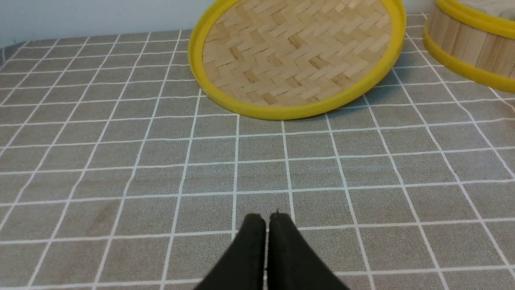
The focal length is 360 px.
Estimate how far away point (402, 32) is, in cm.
39.5
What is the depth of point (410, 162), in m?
0.329
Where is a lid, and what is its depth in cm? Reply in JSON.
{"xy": [297, 52], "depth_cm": 45.4}
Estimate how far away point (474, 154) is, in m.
0.332
